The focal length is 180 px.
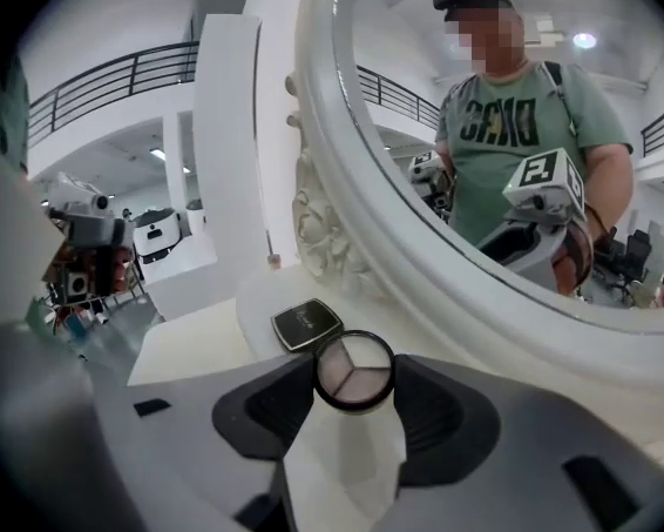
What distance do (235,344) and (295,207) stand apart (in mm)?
272

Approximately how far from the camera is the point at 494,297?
7.4cm

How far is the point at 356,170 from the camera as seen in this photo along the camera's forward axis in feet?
0.450

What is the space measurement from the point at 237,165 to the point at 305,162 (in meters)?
0.620

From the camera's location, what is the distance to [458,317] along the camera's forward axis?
0.085 m

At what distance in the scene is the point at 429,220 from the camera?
12.6 centimetres

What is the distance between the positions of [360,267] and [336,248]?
46mm

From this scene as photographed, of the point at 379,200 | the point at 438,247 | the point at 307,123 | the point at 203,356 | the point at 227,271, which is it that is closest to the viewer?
the point at 438,247

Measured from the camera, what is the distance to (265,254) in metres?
0.824

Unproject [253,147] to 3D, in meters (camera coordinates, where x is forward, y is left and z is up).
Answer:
(0.638, 0.333, 0.489)

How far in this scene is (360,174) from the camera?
0.137 m

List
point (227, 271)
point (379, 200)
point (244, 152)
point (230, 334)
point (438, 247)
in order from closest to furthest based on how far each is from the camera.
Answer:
1. point (438, 247)
2. point (379, 200)
3. point (230, 334)
4. point (244, 152)
5. point (227, 271)

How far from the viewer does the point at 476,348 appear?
0.249 ft

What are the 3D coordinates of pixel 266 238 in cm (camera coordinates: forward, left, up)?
(80.2, 30.2, 12.5)

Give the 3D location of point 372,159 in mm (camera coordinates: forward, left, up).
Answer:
(147, -36, 99)

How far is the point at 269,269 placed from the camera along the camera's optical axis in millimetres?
391

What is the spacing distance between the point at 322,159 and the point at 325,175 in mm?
18

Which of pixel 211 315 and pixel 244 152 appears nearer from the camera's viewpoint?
pixel 211 315

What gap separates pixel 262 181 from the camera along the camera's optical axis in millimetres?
692

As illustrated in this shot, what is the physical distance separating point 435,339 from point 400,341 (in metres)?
0.061

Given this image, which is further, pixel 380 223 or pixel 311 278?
pixel 311 278

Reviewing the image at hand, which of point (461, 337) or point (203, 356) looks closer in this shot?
point (461, 337)

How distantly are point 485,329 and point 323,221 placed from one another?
0.631ft
